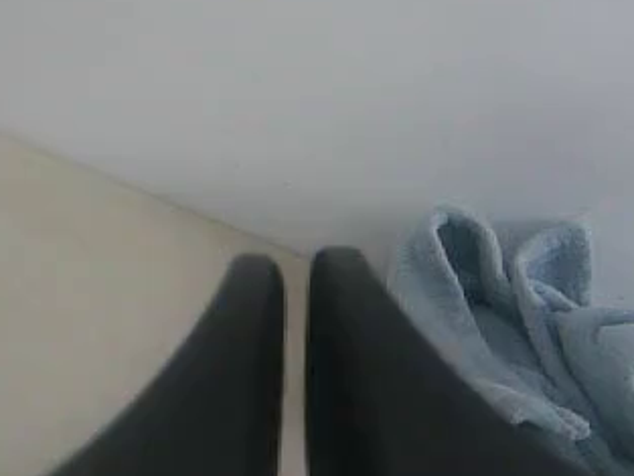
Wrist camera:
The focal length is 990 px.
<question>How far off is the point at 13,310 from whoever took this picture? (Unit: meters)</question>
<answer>roughly 0.512 m</answer>
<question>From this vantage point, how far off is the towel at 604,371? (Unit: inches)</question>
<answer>roughly 23.0 in</answer>
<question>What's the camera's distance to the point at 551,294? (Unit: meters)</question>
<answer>roughly 0.655 m</answer>
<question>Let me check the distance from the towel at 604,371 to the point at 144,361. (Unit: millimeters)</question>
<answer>roughly 258 mm</answer>
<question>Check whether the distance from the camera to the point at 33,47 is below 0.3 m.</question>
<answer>no</answer>
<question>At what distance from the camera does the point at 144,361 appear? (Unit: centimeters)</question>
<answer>roughly 52.8 cm</answer>
